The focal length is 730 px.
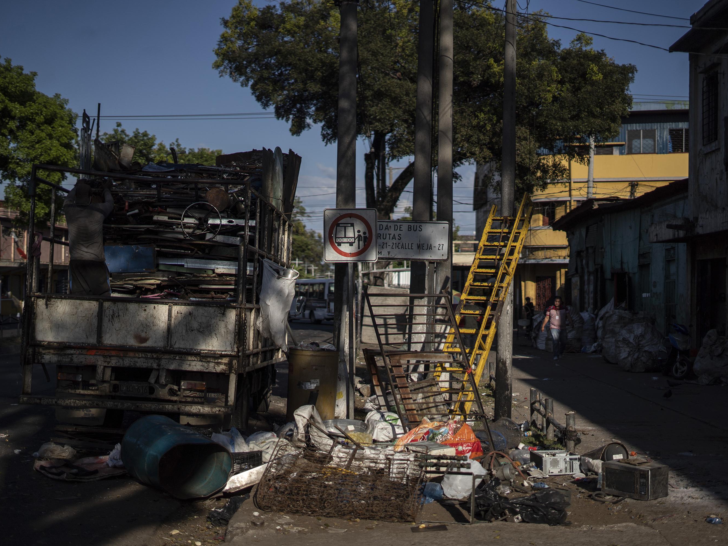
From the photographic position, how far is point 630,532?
201 inches

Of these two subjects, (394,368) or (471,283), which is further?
(471,283)

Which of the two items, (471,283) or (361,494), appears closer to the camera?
(361,494)

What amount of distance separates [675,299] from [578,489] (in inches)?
550

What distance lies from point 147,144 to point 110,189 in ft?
109

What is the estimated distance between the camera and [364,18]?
2201 centimetres

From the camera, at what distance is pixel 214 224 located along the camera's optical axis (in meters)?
9.02

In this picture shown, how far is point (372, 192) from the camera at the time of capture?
74.6ft

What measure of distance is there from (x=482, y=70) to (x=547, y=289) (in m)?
23.0

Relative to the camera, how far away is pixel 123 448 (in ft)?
21.2

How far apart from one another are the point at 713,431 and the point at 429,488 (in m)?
4.51

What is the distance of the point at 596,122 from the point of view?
21714 mm

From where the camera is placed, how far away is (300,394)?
8.78 meters

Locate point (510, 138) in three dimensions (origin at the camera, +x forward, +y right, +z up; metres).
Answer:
(10.84, 2.19, 2.01)

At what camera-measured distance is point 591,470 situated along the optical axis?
656 cm

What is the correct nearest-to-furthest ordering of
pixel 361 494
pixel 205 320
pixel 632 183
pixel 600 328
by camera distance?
pixel 361 494
pixel 205 320
pixel 600 328
pixel 632 183

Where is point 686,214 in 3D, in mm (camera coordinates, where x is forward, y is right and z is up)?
(18293, 8211, 1495)

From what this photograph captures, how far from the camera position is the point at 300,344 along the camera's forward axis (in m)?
9.89

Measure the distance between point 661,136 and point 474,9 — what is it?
771 inches

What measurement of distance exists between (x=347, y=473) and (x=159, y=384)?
8.47 ft

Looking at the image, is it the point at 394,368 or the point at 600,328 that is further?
the point at 600,328

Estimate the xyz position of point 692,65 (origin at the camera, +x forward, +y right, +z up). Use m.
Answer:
(16.71, 7.64, 4.81)

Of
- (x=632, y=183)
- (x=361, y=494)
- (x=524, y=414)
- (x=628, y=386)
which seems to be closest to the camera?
(x=361, y=494)
